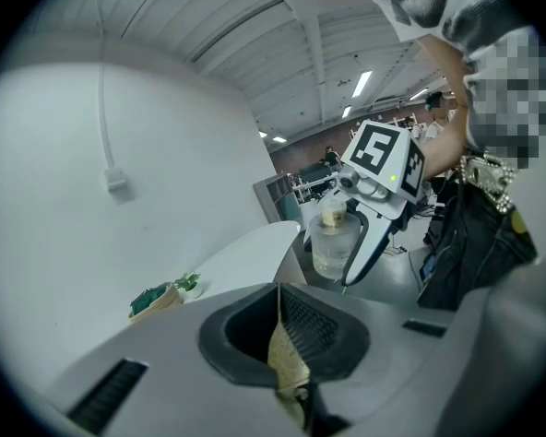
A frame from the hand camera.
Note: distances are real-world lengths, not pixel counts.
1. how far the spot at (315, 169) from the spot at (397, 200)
3.95 meters
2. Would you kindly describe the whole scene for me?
This is a wide-angle view of an indoor space with pale walls, a white ceiling and strip lights. On the right, a person's arm reaches towards a white hand-held device with black-and-white square markers, which is by a see-through cup. A small holder with something green in it sits on a white surface to the left, and a dark gripper part is in the foreground.
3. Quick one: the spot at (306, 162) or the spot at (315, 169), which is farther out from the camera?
The spot at (306, 162)
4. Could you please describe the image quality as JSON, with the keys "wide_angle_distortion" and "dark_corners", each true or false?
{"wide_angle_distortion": true, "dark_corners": true}
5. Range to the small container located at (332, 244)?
0.16 meters
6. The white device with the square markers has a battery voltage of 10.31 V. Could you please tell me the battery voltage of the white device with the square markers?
10.31 V
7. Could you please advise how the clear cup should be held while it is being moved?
Gently, and keep it upright.
